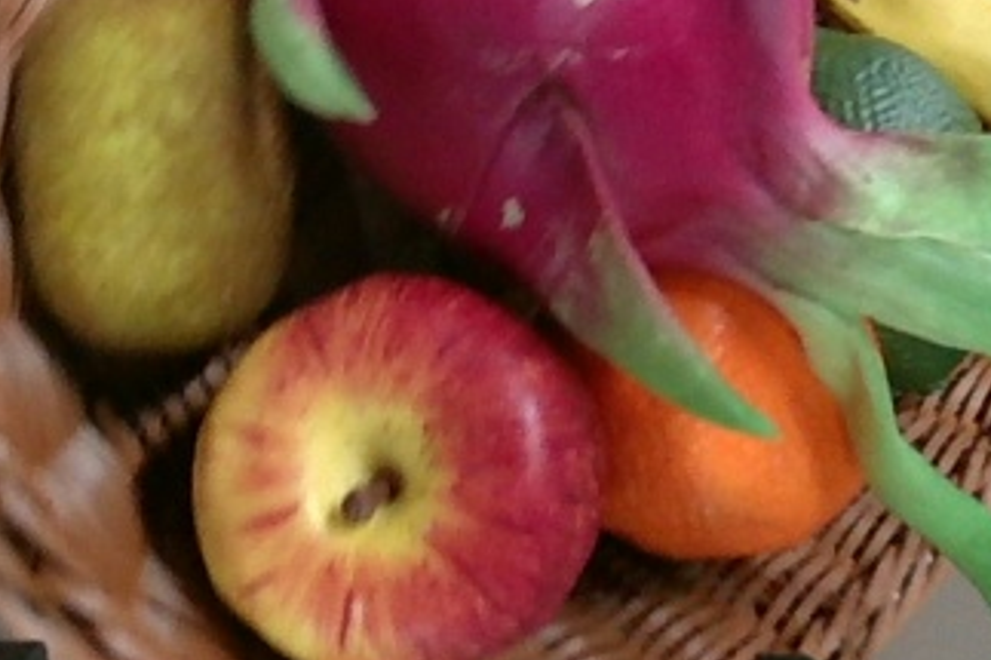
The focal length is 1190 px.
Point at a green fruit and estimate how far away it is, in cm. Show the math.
Position in the image: (148, 121)
Edge pixels: (15, 177), (290, 150)
Size in the image = sqrt((290 - 15)^2 + (177 - 150)^2) = 276 px
True size: about 4.6 cm
Depth = focal length * true size / size in the image = 1190 * 4.6 / 276 = 19.8 cm
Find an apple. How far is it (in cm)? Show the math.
Position in the image: (400, 443)
Edge pixels: (285, 655), (512, 315)
Size in the image = sqrt((512 - 285)^2 + (655 - 315)^2) = 409 px
True size: about 6.8 cm
Depth = focal length * true size / size in the image = 1190 * 6.8 / 409 = 19.8 cm
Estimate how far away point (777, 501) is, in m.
0.226
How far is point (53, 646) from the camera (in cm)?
17.9
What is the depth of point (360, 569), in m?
0.192
